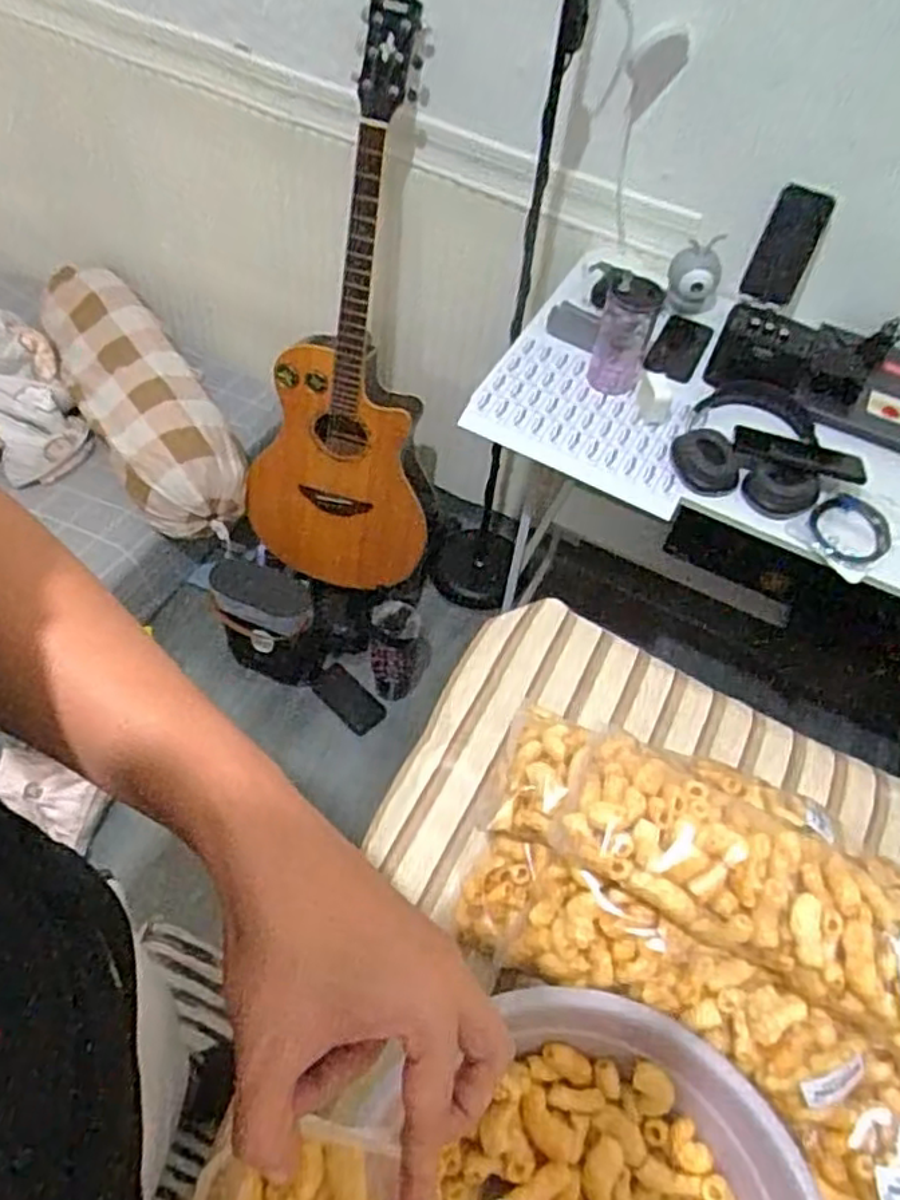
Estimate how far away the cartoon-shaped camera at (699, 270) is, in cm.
117.3
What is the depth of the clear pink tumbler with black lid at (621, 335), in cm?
104.5
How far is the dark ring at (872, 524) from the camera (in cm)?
97.6
